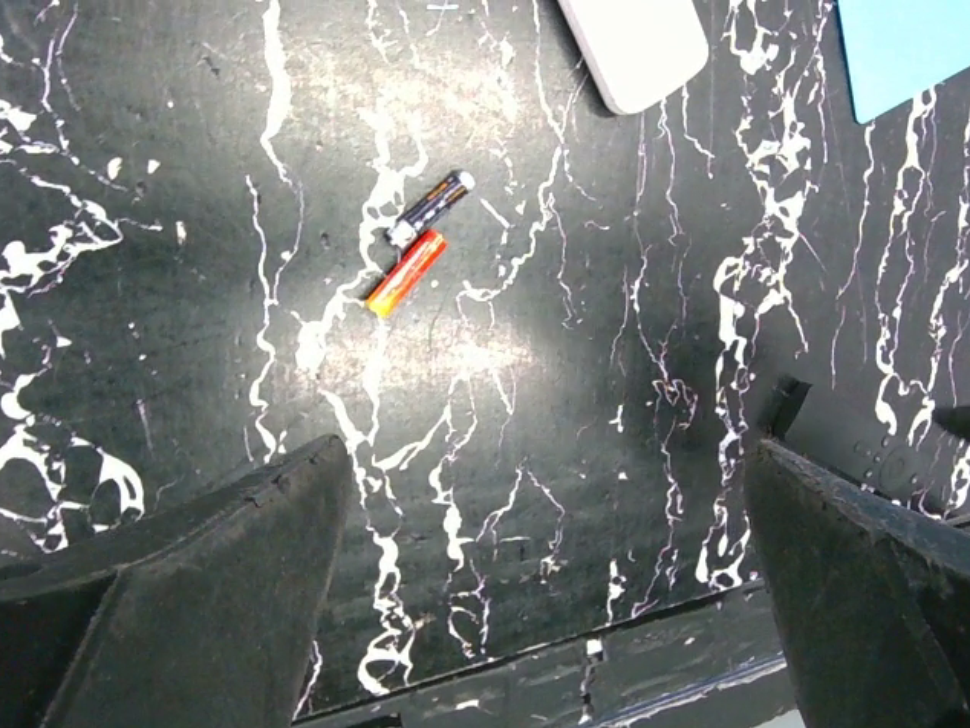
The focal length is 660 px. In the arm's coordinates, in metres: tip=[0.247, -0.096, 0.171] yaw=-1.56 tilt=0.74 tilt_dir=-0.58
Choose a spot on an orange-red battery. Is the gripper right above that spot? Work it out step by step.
Orange-red battery: at (393, 289)
Spot straight below the gripper: (383, 322)
Offset right in the picture ~ 0.004 m
Offset up in the picture ~ 0.015 m
Picture right, in the arm's axes = (cos(yaw), sin(yaw)) = (cos(-1.56), sin(-1.56)) = (0.011, -1.000)
Picture up, in the arm's axes = (-sin(yaw), cos(yaw)) = (1.000, 0.011)
Move = offset right * picture right + offset up * picture up = 0.004 * (0.011, -1.000) + 0.015 * (1.000, 0.011) = (0.015, -0.004) m
Goal = tip + move = (0.247, -0.096) + (0.015, -0.004) = (0.262, -0.100) m
Distance to move = sqrt(0.015**2 + (-0.004)**2) = 0.016 m
Lined up (within 0.02 m)? 0.016 < 0.02, so yes
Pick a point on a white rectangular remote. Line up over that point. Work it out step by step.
White rectangular remote: at (641, 39)
Spot straight below the gripper: (383, 322)
Offset right in the picture ~ 0.113 m
Offset up in the picture ~ 0.118 m
Picture right, in the arm's axes = (cos(yaw), sin(yaw)) = (cos(-1.56), sin(-1.56)) = (0.011, -1.000)
Picture up, in the arm's axes = (-sin(yaw), cos(yaw)) = (1.000, 0.011)
Move = offset right * picture right + offset up * picture up = 0.113 * (0.011, -1.000) + 0.118 * (1.000, 0.011) = (0.119, -0.112) m
Goal = tip + move = (0.247, -0.096) + (0.119, -0.112) = (0.366, -0.208) m
Distance to move = sqrt(0.119**2 + (-0.112)**2) = 0.163 m
Lined up to begin with (within 0.02 m)? 0.163 >= 0.02, so no
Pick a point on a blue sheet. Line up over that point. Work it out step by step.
Blue sheet: at (912, 39)
Spot straight below the gripper: (383, 322)
Offset right in the picture ~ 0.303 m
Offset up in the picture ~ 0.138 m
Picture right, in the arm's axes = (cos(yaw), sin(yaw)) = (cos(-1.56), sin(-1.56)) = (0.011, -1.000)
Picture up, in the arm's axes = (-sin(yaw), cos(yaw)) = (1.000, 0.011)
Move = offset right * picture right + offset up * picture up = 0.303 * (0.011, -1.000) + 0.138 * (1.000, 0.011) = (0.141, -0.301) m
Goal = tip + move = (0.247, -0.096) + (0.141, -0.301) = (0.388, -0.397) m
Distance to move = sqrt(0.141**2 + (-0.301)**2) = 0.332 m
Lined up to begin with (within 0.02 m)? 0.332 >= 0.02, so no
